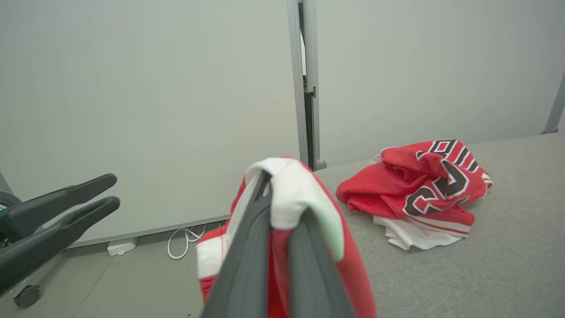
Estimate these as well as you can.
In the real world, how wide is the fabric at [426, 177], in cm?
Close to 13.2 cm.
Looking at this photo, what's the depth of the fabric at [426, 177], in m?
0.260 m, roughly.
